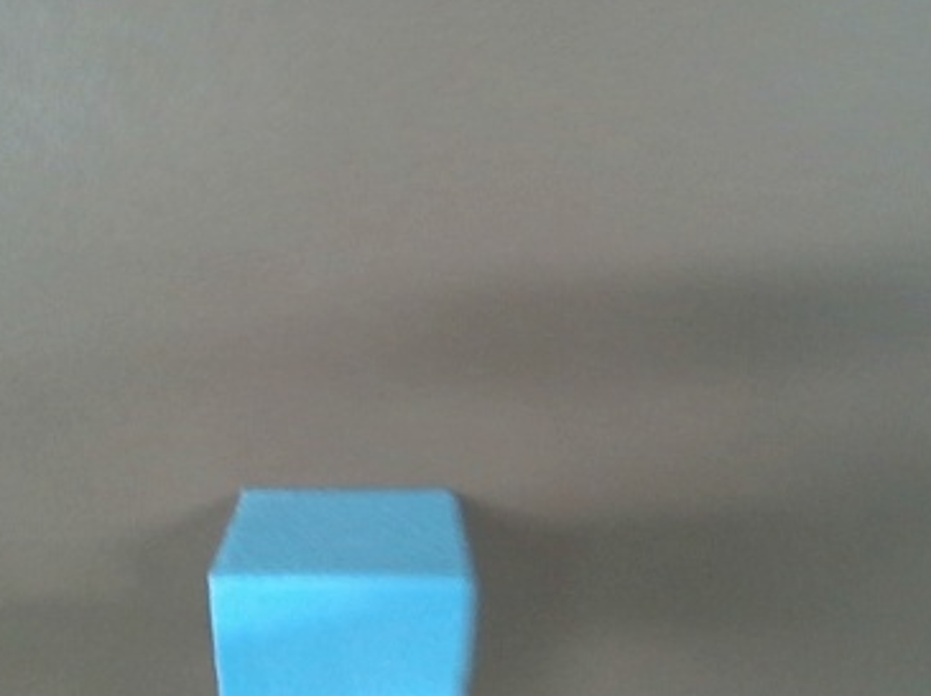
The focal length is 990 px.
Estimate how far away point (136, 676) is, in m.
0.291
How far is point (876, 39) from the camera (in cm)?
25.9
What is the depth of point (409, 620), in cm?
21.9
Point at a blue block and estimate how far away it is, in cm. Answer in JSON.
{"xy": [343, 651], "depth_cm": 21.9}
